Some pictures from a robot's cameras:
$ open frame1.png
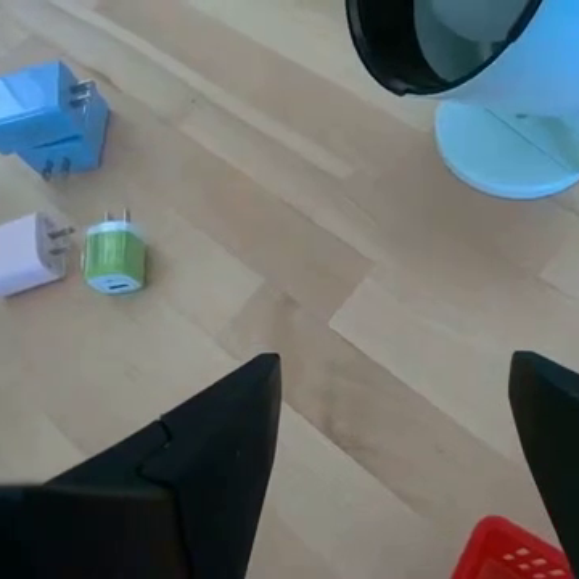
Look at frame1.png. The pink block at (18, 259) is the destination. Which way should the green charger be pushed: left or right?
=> left
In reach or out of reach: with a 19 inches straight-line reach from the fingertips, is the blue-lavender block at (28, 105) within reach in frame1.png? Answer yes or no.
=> yes
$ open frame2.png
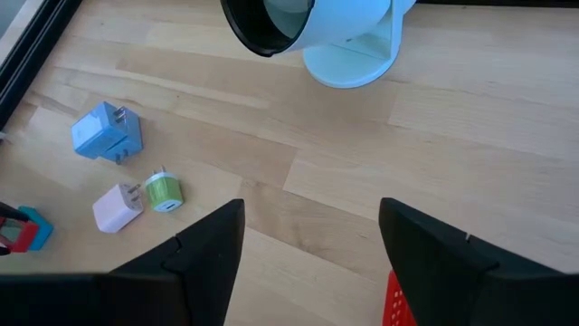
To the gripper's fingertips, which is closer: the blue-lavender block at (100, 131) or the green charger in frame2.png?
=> green charger
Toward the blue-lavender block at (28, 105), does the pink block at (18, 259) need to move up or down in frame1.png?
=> up
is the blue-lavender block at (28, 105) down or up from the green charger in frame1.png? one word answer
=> up
